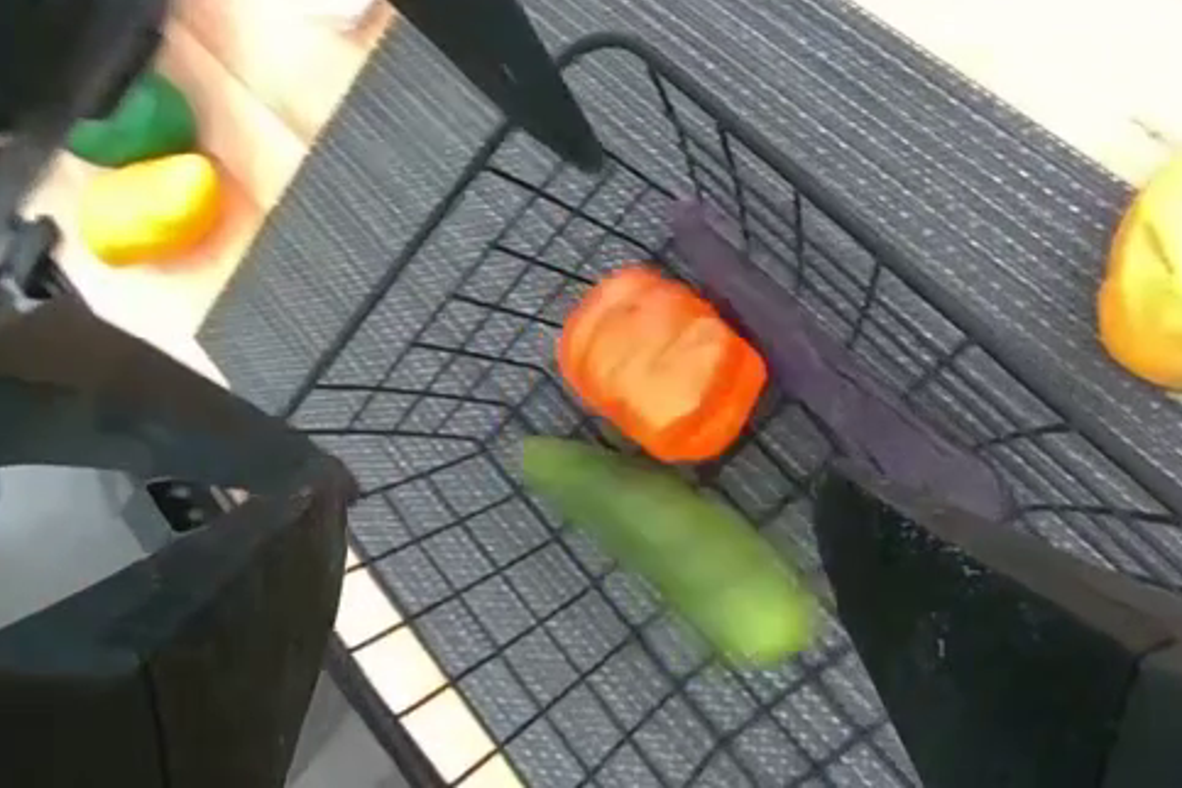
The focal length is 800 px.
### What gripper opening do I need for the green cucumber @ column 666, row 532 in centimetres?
3.5

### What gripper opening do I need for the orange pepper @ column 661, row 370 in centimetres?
7.8

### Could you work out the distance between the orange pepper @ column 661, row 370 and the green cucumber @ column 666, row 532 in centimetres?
5.8

